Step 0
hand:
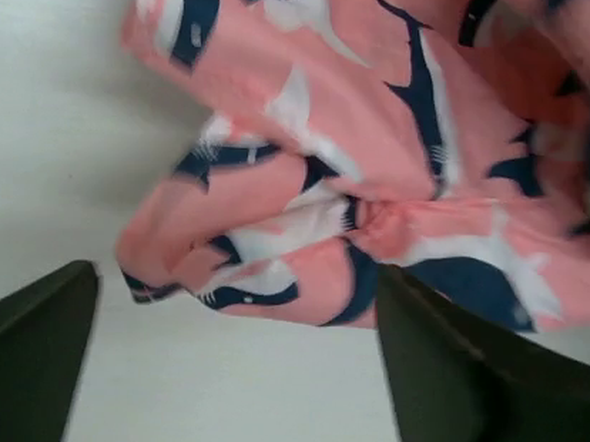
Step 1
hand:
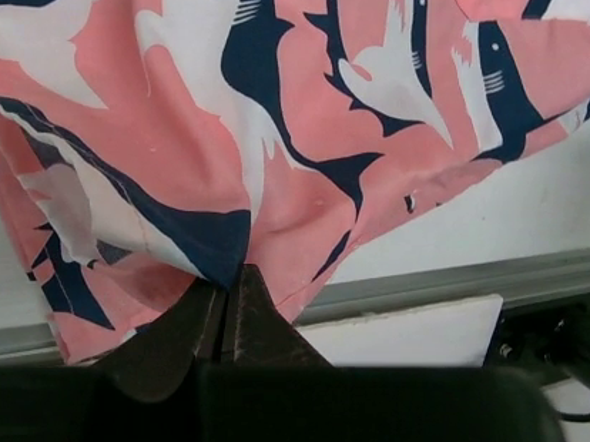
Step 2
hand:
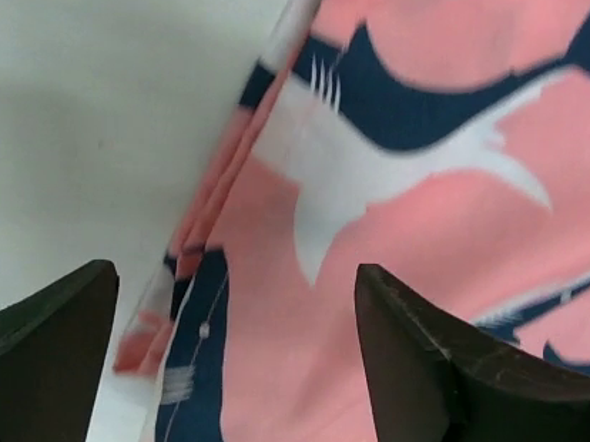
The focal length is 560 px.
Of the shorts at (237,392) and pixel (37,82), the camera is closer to pixel (37,82).
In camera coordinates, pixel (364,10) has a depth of 5.8 in.
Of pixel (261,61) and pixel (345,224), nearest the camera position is pixel (261,61).
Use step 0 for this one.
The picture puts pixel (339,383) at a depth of 19.3 in.
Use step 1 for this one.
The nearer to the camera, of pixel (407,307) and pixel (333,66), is pixel (333,66).
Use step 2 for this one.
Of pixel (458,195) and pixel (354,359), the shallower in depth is pixel (458,195).
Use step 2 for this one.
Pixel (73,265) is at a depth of 7.7 in.
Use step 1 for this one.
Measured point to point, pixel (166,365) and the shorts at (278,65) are 8.0 in apart.
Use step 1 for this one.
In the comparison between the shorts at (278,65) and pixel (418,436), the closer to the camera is pixel (418,436).
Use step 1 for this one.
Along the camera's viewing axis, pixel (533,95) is 13.5 in out.
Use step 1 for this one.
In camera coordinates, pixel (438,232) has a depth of 17.0 in.
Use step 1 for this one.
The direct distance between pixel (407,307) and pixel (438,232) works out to 2.6 in.
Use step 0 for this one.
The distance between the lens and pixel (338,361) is 19.0 in.
